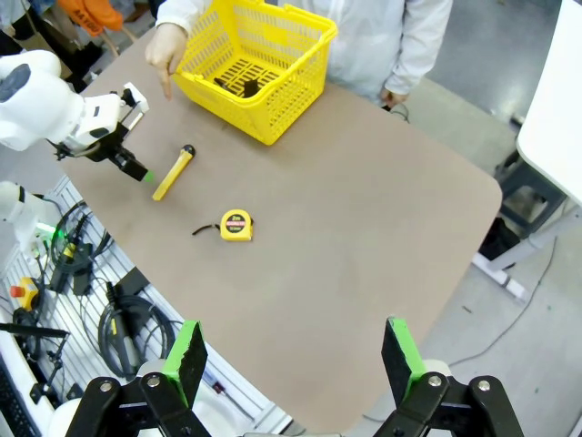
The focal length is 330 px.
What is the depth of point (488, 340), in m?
1.274
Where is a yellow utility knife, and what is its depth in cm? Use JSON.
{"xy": [186, 154], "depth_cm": 69.4}
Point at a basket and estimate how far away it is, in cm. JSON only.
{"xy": [245, 43], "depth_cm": 74.6}
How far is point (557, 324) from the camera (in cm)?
121.7
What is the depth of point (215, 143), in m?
0.711
